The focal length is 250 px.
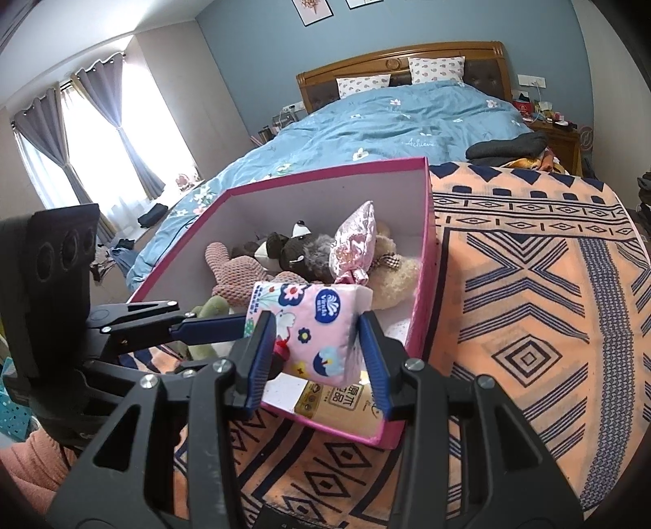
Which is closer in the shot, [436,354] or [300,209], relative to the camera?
[436,354]

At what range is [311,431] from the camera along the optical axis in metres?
0.175

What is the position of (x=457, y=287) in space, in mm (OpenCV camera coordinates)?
(144, 32, 222)

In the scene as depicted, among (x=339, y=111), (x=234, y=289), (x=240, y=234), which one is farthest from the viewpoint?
(x=339, y=111)

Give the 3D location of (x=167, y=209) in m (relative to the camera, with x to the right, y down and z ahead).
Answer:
(-1.374, -0.425, 2.017)

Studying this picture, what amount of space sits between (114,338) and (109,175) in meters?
2.530

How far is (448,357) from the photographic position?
17.9cm

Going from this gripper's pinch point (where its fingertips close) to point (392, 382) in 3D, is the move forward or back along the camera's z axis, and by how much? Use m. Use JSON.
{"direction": "back", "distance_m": 0.059}

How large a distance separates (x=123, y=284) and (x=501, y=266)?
2.342 meters

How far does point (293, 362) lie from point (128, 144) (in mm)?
2617

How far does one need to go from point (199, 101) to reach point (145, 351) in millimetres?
2632

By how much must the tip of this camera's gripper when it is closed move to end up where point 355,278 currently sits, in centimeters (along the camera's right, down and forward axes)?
(3.0, -1.9, 6.2)

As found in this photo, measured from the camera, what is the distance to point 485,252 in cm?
23.5

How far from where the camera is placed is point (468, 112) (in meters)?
0.979

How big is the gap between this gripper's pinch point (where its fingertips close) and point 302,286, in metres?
0.022

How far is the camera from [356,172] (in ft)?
0.852

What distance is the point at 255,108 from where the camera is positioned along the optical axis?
2336 mm

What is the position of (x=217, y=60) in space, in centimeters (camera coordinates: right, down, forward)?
(-110.9, -219.1, 202.5)

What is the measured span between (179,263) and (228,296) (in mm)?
114

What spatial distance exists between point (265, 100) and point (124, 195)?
1.730m

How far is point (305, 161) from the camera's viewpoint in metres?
0.840

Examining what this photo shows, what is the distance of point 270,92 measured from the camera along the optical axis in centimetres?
212.8

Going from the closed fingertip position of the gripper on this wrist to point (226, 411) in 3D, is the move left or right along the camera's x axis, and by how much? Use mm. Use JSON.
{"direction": "left", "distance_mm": 29}

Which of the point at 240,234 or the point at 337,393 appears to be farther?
the point at 240,234

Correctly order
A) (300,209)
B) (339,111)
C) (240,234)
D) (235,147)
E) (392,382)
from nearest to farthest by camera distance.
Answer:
1. (392,382)
2. (300,209)
3. (240,234)
4. (339,111)
5. (235,147)

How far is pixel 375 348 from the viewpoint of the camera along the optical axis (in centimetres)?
8.9

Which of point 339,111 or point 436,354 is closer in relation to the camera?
point 436,354
